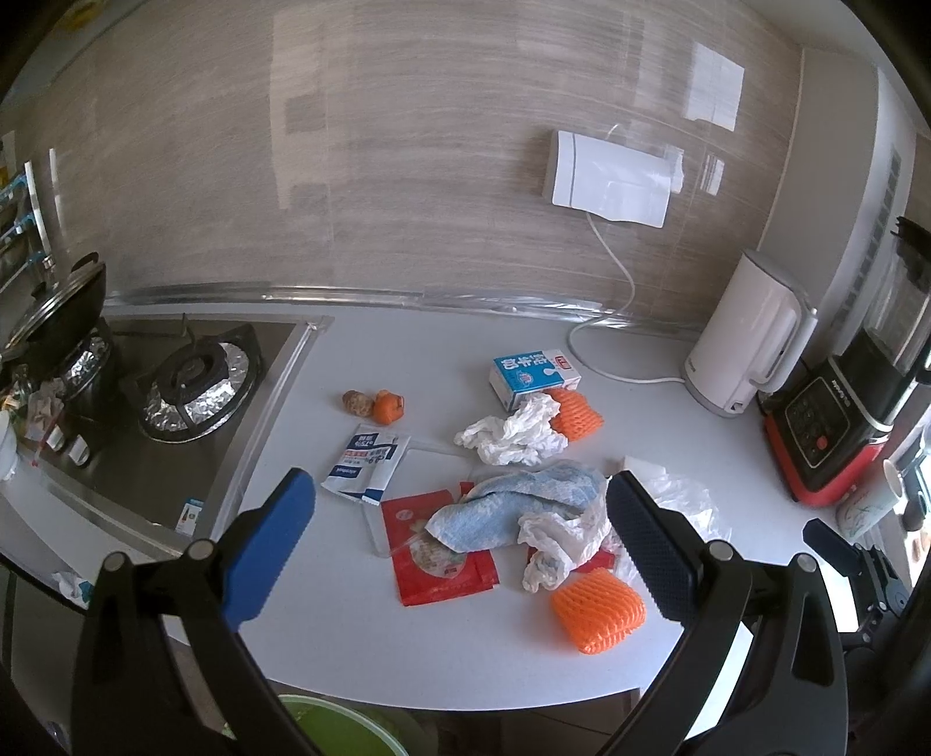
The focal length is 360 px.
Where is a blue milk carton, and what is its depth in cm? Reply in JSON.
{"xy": [533, 375], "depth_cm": 45.5}
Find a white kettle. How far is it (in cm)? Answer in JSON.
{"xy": [751, 338], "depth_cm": 39.8}
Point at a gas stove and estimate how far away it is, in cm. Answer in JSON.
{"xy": [192, 384], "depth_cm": 39.3}
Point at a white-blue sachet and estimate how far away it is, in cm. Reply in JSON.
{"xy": [367, 463], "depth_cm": 37.3}
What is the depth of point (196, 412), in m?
0.381
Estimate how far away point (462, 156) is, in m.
0.449
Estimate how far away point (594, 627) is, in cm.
23.0
